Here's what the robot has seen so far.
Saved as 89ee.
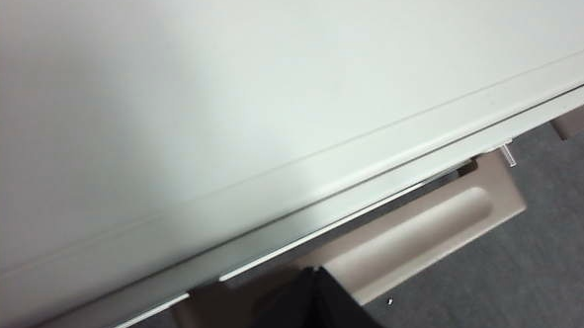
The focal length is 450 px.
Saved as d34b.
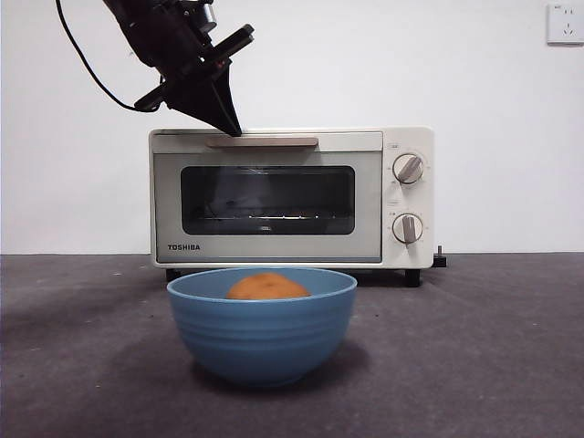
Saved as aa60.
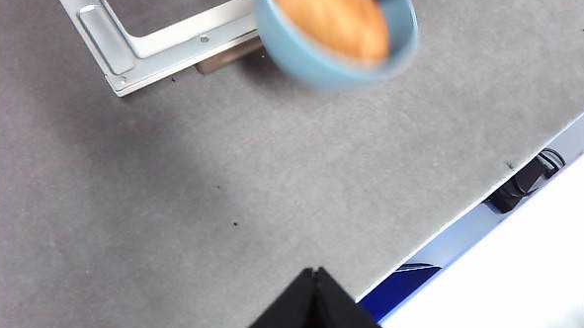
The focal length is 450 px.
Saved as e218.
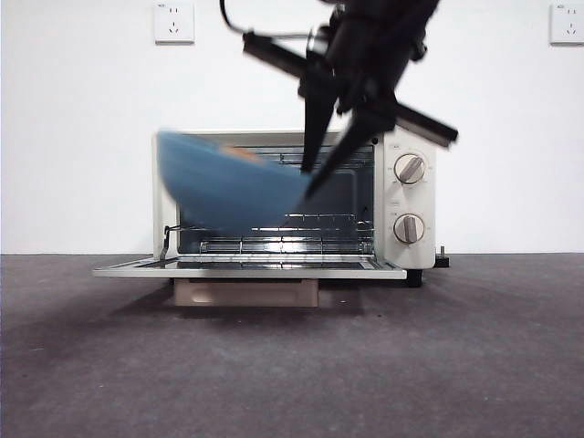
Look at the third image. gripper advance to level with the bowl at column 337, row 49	22.7cm
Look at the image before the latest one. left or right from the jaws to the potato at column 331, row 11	right
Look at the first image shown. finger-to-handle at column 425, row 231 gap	5.0cm
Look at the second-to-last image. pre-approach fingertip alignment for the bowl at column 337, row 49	1.6cm right, 5.4cm up
